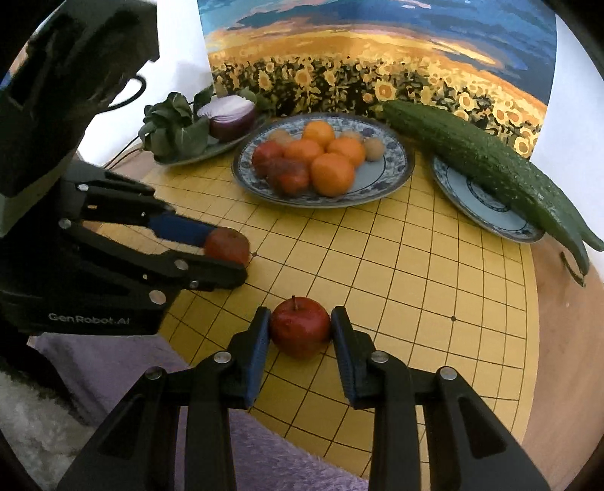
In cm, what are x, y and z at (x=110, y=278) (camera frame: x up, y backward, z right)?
(-0.9, -6.3, -7.0)

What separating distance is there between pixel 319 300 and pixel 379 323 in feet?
0.127

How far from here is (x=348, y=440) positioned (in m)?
0.089

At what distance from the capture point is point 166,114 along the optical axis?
0.650ft

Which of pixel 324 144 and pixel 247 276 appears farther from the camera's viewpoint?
pixel 324 144

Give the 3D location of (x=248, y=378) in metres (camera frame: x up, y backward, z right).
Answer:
(-0.043, -0.070, -0.019)

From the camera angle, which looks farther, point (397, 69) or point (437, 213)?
point (397, 69)

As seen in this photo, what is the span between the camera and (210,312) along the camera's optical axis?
139mm

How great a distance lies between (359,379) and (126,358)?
152 millimetres

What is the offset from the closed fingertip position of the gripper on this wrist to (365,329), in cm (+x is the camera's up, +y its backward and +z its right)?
(-0.7, 0.5, 3.5)

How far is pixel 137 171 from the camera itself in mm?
285

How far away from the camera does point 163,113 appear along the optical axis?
0.195 meters

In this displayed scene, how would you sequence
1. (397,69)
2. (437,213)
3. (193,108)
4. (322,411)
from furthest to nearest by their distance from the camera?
(193,108)
(397,69)
(437,213)
(322,411)

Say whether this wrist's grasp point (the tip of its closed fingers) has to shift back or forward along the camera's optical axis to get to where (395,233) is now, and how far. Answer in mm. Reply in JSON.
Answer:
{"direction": "forward", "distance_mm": 31}

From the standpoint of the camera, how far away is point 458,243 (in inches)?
5.86

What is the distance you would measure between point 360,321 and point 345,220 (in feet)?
0.256

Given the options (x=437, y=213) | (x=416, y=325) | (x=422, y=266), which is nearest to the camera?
(x=416, y=325)

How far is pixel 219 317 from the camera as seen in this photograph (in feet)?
0.450

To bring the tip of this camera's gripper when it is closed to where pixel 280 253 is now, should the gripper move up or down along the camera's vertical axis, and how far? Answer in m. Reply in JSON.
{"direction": "up", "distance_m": 0.036}

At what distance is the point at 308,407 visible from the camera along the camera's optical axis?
10.2 centimetres

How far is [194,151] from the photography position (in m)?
0.219

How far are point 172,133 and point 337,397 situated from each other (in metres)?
0.294

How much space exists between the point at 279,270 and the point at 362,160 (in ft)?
0.383

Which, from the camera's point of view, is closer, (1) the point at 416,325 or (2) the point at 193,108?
(1) the point at 416,325

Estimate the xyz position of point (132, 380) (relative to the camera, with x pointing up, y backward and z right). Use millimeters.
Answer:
(-85, -106, -114)

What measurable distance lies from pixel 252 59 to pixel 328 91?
0.125 meters

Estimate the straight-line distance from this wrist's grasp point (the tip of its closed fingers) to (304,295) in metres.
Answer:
0.016
